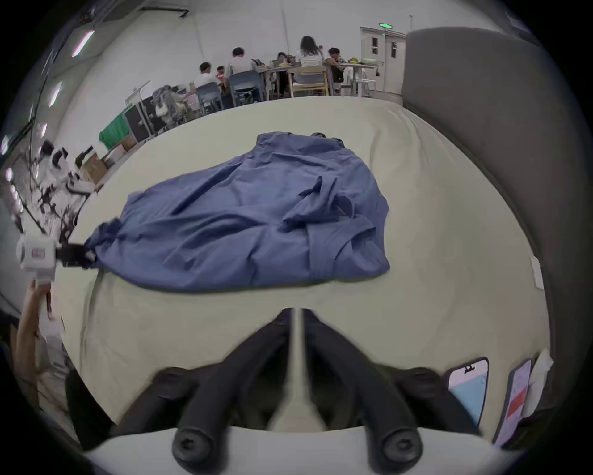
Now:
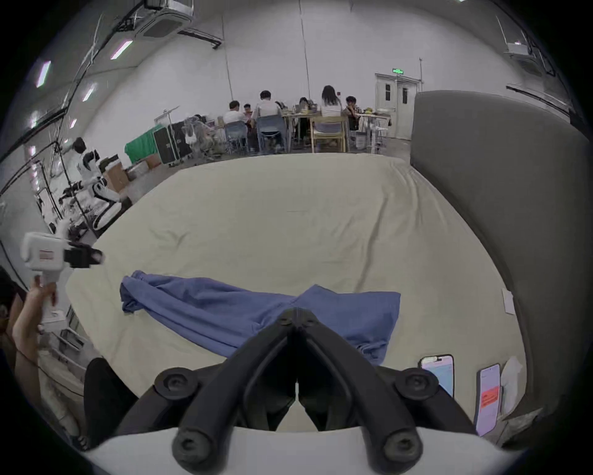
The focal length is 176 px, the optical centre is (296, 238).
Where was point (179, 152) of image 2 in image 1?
[153, 127]
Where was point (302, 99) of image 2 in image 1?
[280, 54]
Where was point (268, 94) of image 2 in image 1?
[241, 51]
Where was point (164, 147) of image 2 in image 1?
[137, 126]
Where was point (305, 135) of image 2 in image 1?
[285, 90]
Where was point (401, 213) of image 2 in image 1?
[400, 149]
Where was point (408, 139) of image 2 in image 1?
[398, 93]
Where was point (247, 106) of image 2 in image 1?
[221, 68]
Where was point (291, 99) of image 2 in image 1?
[268, 56]
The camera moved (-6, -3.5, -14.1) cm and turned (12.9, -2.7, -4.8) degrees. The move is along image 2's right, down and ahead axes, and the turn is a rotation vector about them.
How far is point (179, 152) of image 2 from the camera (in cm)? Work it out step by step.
Match in image 1: (153, 127)
Lens distortion: too large to triangulate
Estimated depth ≈ 412.2 cm
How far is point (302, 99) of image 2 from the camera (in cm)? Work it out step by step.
Match in image 1: (280, 54)
Lens distortion: too large to triangulate
Estimated depth ≈ 352.8 cm
